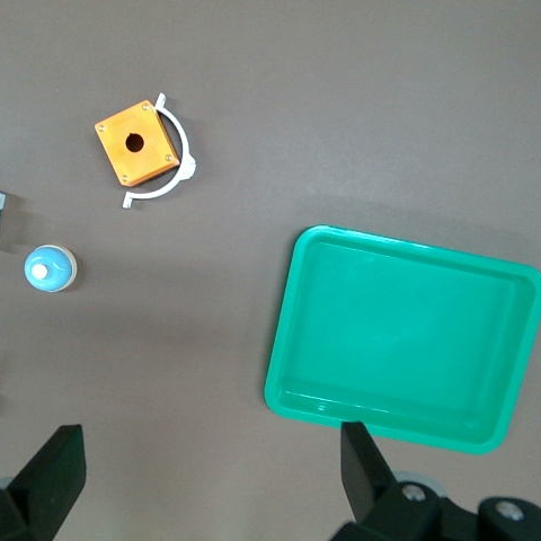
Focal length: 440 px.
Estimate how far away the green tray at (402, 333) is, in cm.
57.8
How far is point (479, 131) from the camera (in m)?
0.556
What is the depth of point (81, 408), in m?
0.623
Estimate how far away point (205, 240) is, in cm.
58.6
